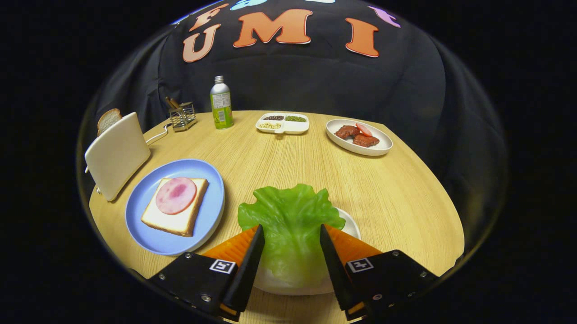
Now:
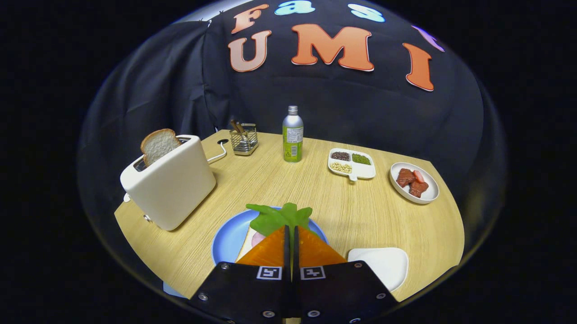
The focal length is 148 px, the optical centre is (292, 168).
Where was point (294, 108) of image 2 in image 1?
[220, 77]
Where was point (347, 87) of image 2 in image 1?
[283, 60]
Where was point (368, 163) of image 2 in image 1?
[303, 121]
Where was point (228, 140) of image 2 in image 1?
[173, 123]
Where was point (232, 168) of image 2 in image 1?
[168, 142]
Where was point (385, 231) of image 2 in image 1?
[318, 182]
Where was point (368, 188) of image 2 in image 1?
[298, 142]
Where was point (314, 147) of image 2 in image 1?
[250, 116]
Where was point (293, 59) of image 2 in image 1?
[234, 43]
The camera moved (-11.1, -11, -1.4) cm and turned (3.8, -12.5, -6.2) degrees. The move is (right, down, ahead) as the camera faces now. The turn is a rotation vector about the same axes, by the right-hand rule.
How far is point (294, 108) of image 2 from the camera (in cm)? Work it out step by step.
Same point in image 1: (220, 77)
Lens distortion: too large to triangulate
Estimated depth ≈ 38.7 cm
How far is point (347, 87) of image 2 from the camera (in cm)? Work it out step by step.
Same point in image 1: (283, 60)
Lens distortion: too large to triangulate
Estimated depth ≈ 51.4 cm
